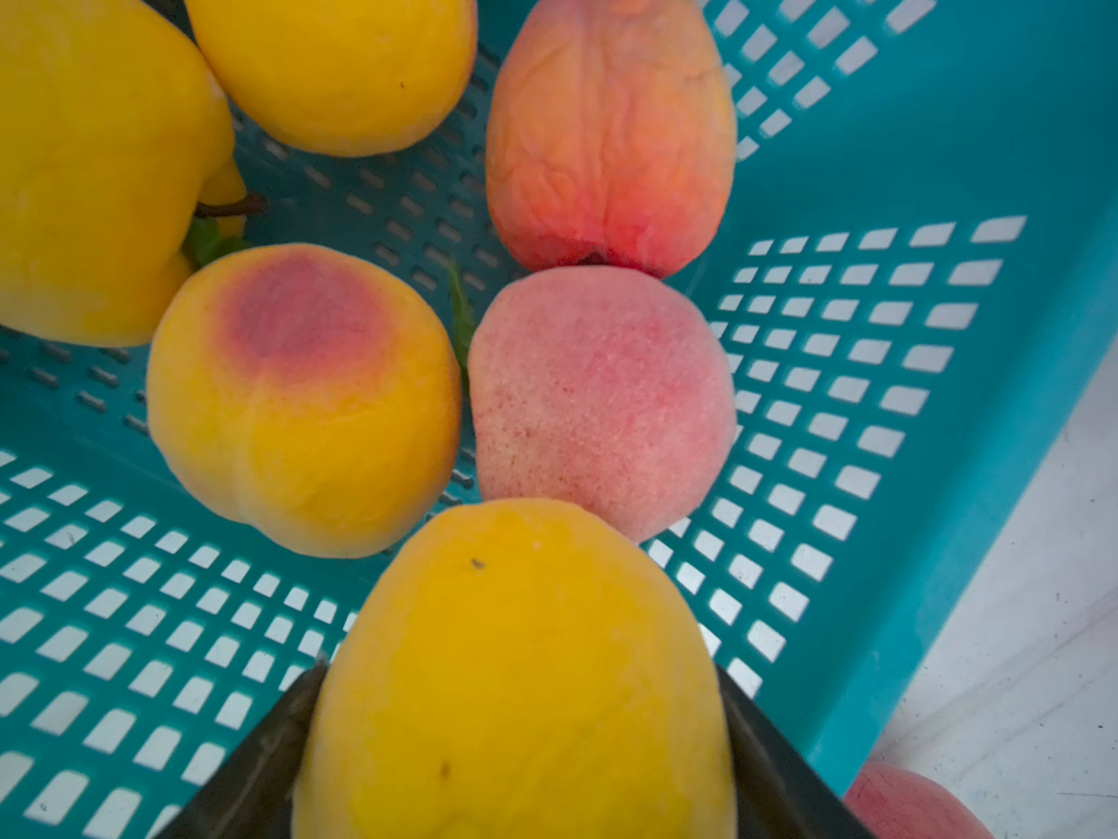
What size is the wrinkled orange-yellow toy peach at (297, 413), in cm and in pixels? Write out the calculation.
True span ~ 6.5 cm
Opposite edges: (244, 522), (372, 265)
Span in pixels = sqrt((372 - 244)**2 + (522 - 265)**2) = 287 px
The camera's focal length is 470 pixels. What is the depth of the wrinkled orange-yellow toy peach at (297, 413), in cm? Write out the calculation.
Distance from the camera = focal length * true span / span in pixels = 470 * 6.5 / 287 = 10.6 cm
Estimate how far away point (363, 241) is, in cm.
16.3
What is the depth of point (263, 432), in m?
0.100
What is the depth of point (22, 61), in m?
0.081
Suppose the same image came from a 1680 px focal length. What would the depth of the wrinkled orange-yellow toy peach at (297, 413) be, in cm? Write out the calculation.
Distance from the camera = focal length * true span / span in pixels = 1680 * 6.5 / 287 = 38.0 cm
